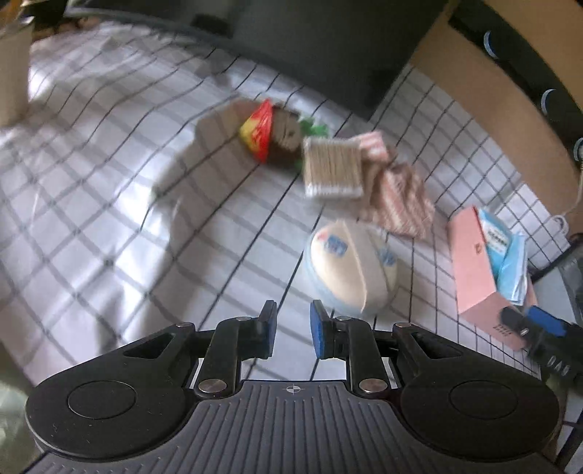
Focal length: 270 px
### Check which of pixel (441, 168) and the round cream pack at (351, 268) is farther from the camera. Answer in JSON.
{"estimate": "pixel (441, 168)"}

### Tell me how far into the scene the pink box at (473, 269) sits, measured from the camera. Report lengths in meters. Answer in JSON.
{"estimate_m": 0.329}

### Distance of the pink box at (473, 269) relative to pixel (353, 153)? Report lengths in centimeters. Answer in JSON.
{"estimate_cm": 23.7}

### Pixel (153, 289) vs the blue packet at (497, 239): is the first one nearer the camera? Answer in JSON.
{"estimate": true}

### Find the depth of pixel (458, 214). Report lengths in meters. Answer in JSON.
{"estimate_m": 0.427}

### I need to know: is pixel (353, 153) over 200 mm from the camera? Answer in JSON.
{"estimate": true}

